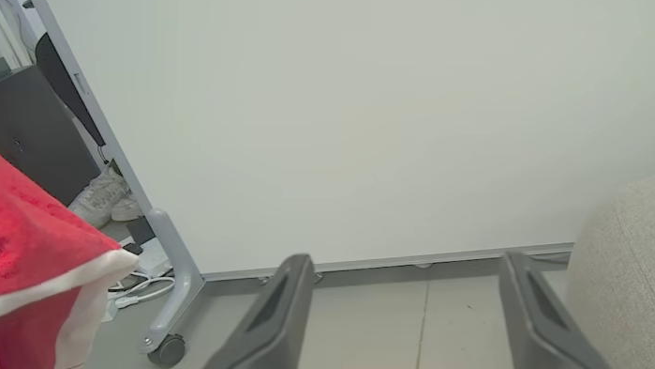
[request] Along the viewing direction, how far away is the spot at 640,144?
[reply] ~67.0 cm.
[request] Distance from camera: which is greater, the spot at 381,122 or the spot at 569,64?
[reply] The spot at 381,122.
[request] Please report the distance between the lens and the spot at 394,213.
[reply] ~83.0 cm.
[request] Of the spot at 459,176 and the spot at 68,257, which has the smaller depth?
[reply] The spot at 68,257.
[request] Report the depth value at the spot at 458,145.
[reply] ~74.0 cm.
[request] In three-dimensional space, how far apart are the spot at 394,213 and the spot at 640,144?
[reply] ~42.4 cm.
[request] How far are the spot at 569,64 and the spot at 381,122 from each other?
[reply] ~29.7 cm.
